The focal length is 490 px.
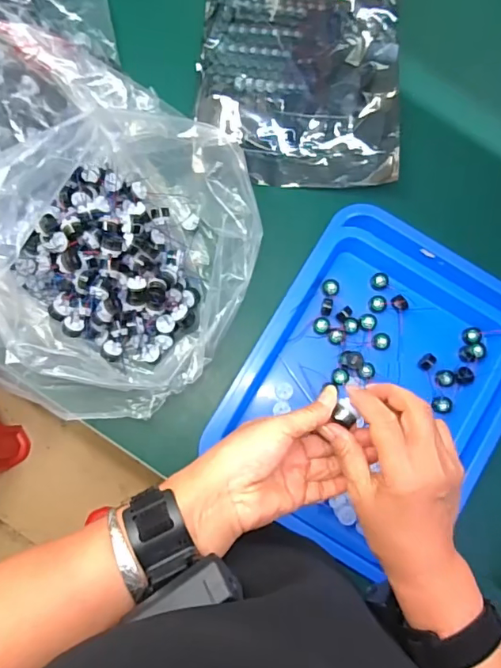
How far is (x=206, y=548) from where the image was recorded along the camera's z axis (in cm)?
31.7

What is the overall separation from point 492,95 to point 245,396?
58.5 centimetres

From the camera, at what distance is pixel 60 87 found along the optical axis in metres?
0.54

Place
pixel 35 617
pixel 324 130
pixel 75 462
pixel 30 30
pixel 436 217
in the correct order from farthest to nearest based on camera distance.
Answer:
pixel 75 462
pixel 436 217
pixel 324 130
pixel 30 30
pixel 35 617

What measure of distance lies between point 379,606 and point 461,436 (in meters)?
0.28

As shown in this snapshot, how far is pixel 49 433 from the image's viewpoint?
1.31 m

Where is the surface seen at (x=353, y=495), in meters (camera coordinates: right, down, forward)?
(0.076, 0.120, 0.364)

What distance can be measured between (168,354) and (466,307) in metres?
0.37

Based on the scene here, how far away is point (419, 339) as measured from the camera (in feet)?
2.01

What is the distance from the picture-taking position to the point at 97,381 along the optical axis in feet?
1.79

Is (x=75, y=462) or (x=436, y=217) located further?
(x=75, y=462)

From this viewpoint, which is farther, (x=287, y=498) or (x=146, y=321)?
(x=146, y=321)

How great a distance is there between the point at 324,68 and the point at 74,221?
14.79 inches

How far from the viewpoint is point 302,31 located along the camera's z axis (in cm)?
64.2

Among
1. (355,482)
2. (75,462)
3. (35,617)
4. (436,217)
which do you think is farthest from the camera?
(75,462)

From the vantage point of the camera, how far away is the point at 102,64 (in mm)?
565

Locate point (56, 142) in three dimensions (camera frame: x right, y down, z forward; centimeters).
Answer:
(-17.6, -17.3, 44.8)

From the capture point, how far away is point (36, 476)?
51.36 inches

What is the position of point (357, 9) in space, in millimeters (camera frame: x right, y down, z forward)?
(136, -416, 651)

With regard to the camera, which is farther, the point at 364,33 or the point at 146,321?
the point at 364,33

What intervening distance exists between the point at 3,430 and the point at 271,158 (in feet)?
3.37

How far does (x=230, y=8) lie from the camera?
2.090 ft

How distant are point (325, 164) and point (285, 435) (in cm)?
41.3
